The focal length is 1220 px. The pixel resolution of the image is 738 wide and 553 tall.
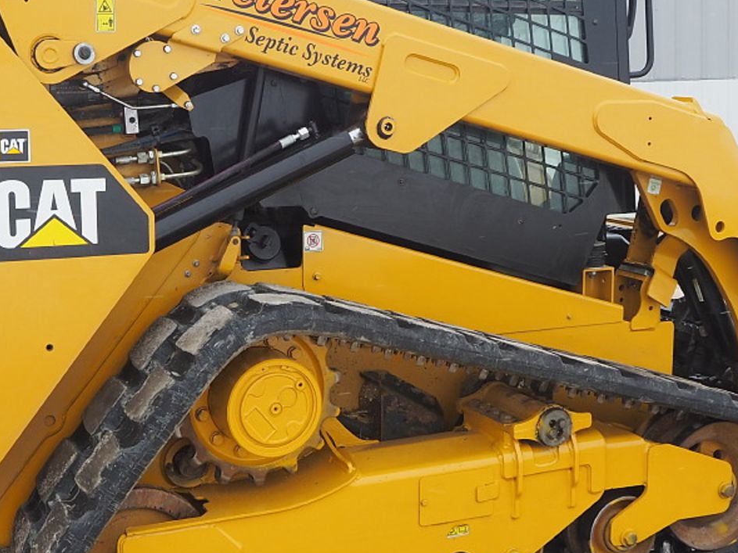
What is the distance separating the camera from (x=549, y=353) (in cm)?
371

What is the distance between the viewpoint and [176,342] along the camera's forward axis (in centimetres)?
327

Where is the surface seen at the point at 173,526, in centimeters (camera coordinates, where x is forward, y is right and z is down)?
(335, -53, 68)

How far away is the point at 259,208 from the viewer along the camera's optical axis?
378 cm

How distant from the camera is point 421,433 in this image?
13.1ft

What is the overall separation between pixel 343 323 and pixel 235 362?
32 cm

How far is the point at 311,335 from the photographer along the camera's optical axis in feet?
11.1

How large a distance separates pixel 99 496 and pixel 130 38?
1.22 metres

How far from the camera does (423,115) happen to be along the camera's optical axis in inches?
143

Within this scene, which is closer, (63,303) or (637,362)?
(63,303)

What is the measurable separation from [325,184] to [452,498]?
3.39 feet

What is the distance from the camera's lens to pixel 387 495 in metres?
3.58

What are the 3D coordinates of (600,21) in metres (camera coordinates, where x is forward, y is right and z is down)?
(4.29, 0.81, -0.90)

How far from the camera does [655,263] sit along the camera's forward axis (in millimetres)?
4215

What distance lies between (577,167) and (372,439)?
119 cm

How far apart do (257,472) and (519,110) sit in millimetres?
1353

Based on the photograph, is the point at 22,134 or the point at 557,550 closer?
the point at 22,134

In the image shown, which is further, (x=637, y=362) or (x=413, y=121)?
(x=637, y=362)

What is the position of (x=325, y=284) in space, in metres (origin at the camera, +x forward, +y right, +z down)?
(3.81, -0.14, 0.02)

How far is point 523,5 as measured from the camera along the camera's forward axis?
417cm

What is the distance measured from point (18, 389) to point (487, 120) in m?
1.59
